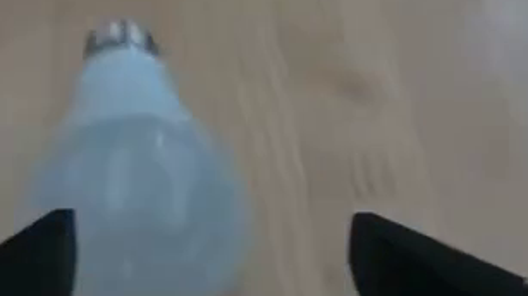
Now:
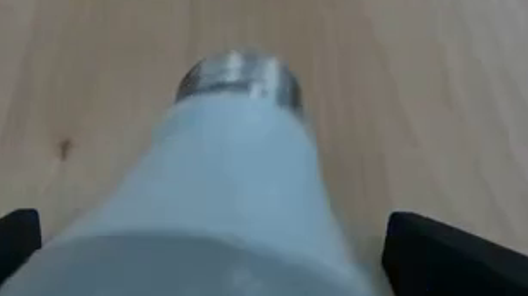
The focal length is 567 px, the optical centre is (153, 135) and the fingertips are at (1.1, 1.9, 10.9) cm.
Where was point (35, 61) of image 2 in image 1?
out of view
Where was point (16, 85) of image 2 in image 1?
out of view
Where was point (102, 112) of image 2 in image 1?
[1, 24]
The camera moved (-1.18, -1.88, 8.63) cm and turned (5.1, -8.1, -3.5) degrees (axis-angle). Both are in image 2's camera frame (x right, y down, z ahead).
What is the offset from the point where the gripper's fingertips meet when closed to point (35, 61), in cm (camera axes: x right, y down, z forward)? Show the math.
Same point in image 1: out of view, so can't triangulate
Estimated depth ≈ 14.1 cm
Right of the camera = (x - centre x) · depth / focal length = (35 - 153) · 14.1 / 567 = -2.9 cm
Down from the camera = (y - centre y) · depth / focal length = (61 - 135) · 14.1 / 567 = -1.8 cm
Offset = (right, down, depth) - fingertips = (-2.9, -1.8, 14.1) - (1.1, 1.9, 10.9) = (-4.0, -3.7, 3.2) cm
If I closed now, would that point be between the fingertips? no
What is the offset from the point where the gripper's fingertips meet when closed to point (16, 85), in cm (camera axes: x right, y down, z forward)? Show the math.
Same point in image 1: out of view, so can't triangulate
Estimated depth ≈ 13.6 cm
Right of the camera = (x - centre x) · depth / focal length = (16 - 153) · 13.6 / 567 = -3.3 cm
Down from the camera = (y - centre y) · depth / focal length = (85 - 135) · 13.6 / 567 = -1.2 cm
Offset = (right, down, depth) - fingertips = (-3.3, -1.2, 13.6) - (1.1, 1.9, 10.9) = (-4.4, -3.1, 2.7) cm
If I closed now, would that point be between the fingertips? no
